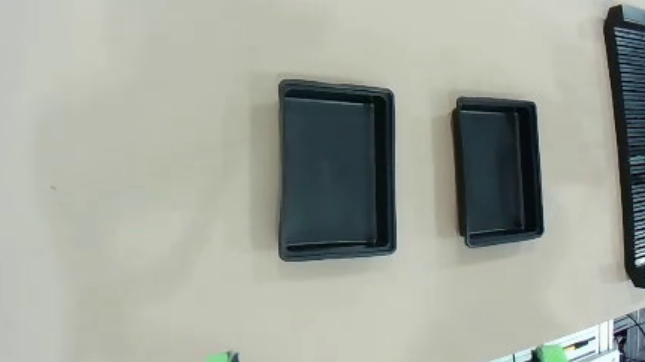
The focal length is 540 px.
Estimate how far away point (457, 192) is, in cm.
69.0
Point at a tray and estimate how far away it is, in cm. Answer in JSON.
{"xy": [337, 129], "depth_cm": 61.0}
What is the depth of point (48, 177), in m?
0.46
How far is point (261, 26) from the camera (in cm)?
56.6
